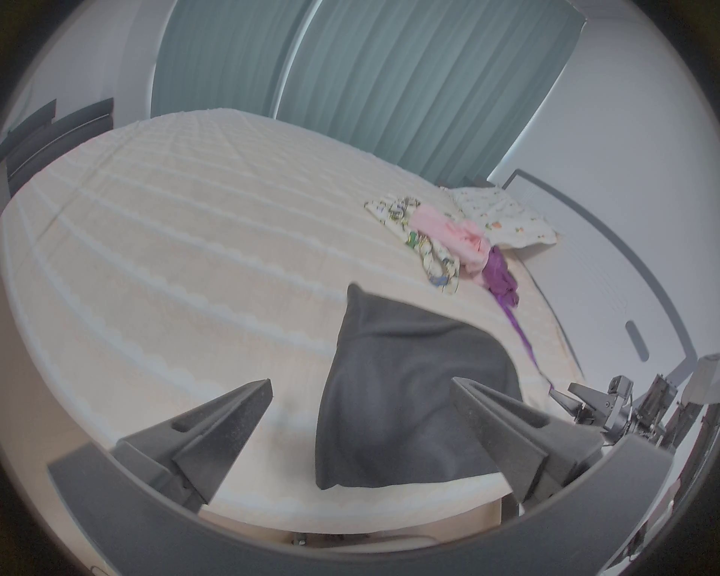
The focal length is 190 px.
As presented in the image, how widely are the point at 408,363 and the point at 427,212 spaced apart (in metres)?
0.35

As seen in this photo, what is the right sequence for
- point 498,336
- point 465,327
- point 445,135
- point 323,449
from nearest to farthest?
point 323,449 → point 465,327 → point 498,336 → point 445,135

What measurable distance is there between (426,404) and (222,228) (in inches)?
13.50

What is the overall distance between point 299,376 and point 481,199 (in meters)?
1.29

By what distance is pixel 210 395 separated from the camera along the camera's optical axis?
12.4cm

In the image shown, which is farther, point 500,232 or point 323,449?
point 500,232

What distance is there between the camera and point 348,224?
37.4 cm

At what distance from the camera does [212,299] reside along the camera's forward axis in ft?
0.58

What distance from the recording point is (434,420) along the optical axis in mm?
165

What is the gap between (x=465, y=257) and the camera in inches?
14.75

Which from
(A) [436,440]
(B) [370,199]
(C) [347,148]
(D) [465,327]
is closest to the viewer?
(A) [436,440]

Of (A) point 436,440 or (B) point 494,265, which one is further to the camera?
(B) point 494,265

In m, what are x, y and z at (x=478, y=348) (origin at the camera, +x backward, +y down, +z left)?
(-0.258, 0.091, -0.180)

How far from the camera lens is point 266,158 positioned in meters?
0.45

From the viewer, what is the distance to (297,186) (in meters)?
0.40

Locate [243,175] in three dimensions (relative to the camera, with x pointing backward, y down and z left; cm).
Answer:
(-34.8, -24.6, 25.2)

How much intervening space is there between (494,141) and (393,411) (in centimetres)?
191.8

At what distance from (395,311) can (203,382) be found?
0.21m

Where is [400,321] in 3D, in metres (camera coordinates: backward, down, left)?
(-0.224, 0.039, -0.048)

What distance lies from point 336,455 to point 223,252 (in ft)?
0.83

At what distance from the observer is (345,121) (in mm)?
1177

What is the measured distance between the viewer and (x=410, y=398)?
0.17 metres

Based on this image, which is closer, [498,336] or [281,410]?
[281,410]
